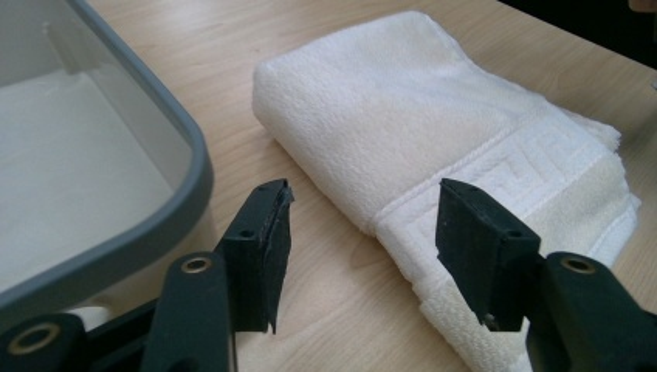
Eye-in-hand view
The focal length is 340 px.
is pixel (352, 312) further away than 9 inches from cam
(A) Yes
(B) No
B
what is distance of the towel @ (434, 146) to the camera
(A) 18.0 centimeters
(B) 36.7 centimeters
A
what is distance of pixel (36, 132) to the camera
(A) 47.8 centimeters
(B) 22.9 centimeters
B
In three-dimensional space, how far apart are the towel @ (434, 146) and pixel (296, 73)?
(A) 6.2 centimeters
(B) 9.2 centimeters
B
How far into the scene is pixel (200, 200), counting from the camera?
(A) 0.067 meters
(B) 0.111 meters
B
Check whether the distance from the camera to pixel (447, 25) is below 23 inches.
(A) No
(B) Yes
B
